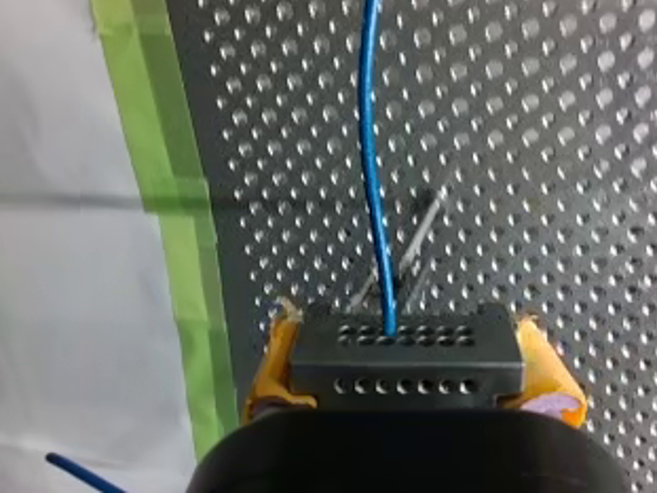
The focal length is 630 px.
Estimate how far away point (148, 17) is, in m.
0.389
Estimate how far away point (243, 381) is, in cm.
48.1
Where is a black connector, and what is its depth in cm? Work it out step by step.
Pixel: (408, 350)
Opposite edges: (292, 360), (518, 354)
Span in pixels = sqrt((518 - 292)**2 + (360 - 354)**2) = 226 px
True span ~ 4.1 cm
Depth = focal length * true span / span in pixels = 630 * 4.1 / 226 = 11.4 cm
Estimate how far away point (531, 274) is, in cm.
40.0
